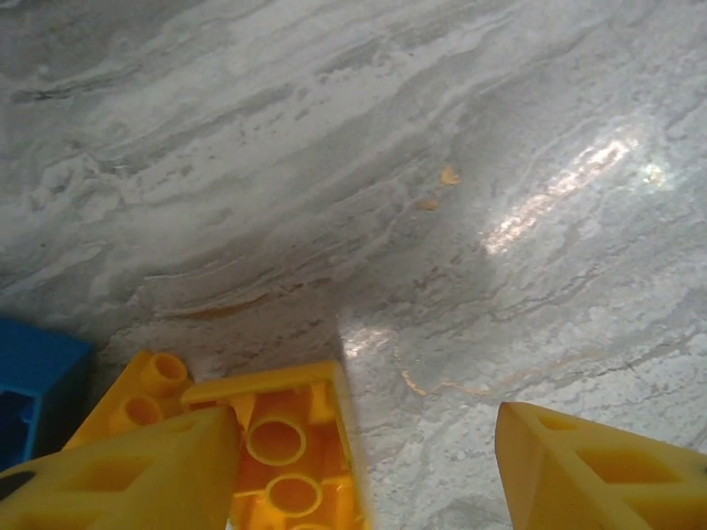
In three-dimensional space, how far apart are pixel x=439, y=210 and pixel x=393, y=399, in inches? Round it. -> approximately 2 in
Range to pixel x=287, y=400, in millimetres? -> approximately 98 mm
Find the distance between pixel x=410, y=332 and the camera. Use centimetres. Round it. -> approximately 11 cm
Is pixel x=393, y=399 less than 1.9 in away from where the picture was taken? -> nope
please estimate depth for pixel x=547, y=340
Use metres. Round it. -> approximately 0.12 m
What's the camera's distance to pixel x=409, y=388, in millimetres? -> approximately 117 mm
